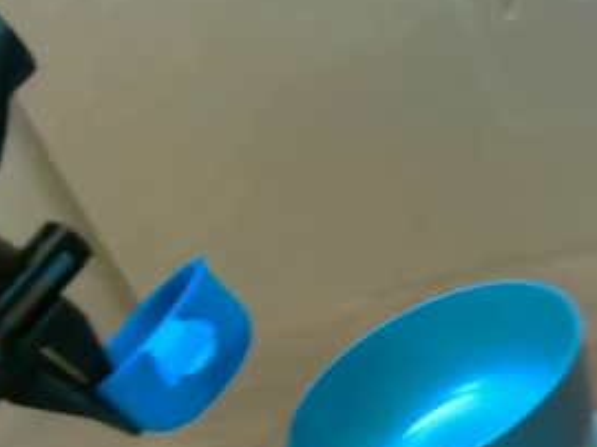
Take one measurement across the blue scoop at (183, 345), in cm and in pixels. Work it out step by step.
Physical span ≈ 7.6 cm
Endpoints: (119, 411), (233, 296)
Span in pixels = √((233 - 119)² + (411 - 296)²) = 162 px
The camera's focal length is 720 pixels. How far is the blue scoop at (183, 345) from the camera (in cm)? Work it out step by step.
Distance from the camera = focal length · physical span / span in pixels = 720 · 7.6 / 162 = 33.8 cm
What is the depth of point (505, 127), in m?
0.640
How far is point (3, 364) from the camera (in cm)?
30.1
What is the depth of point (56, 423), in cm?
99.8
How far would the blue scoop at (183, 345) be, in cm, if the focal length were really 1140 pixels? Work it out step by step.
Distance from the camera = focal length · physical span / span in pixels = 1140 · 7.6 / 162 = 53.5 cm
